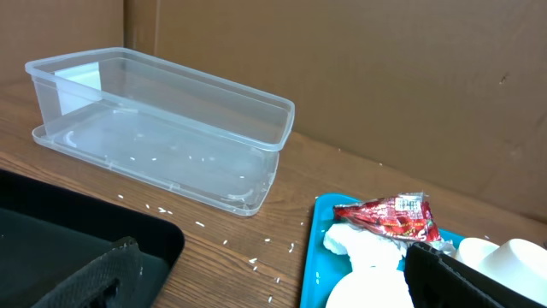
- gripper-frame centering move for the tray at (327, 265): 2 inches to the right / 7 inches down.
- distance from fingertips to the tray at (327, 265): 10 inches.
